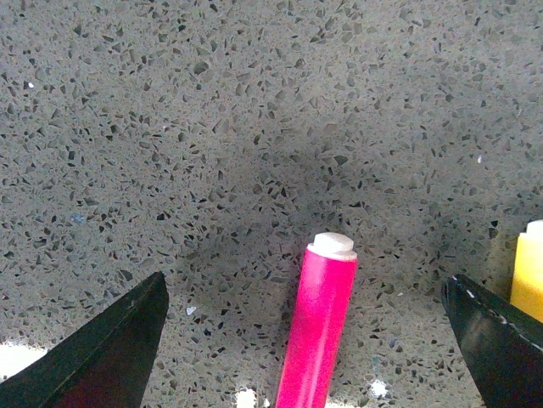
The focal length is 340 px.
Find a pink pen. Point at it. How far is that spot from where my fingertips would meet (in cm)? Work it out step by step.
Where the fingertips would meet: at (298, 284), depth ≈ 10.0 cm
Pink pen: at (318, 323), depth ≈ 9.7 cm
Forward = object depth - fingertip depth = 9.7 - 10.0 = -0.3 cm
Right of the fingertips ≈ 0.6 cm
Down from the fingertips ≈ 1.1 cm
Distance = sqrt(forward^2 + right^2 + down^2) = sqrt((-0.3)^2 + 0.6^2 + 1.1^2) = 1.3 cm
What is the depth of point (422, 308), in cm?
10.6
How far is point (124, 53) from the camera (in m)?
0.106
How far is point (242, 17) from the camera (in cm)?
10.4
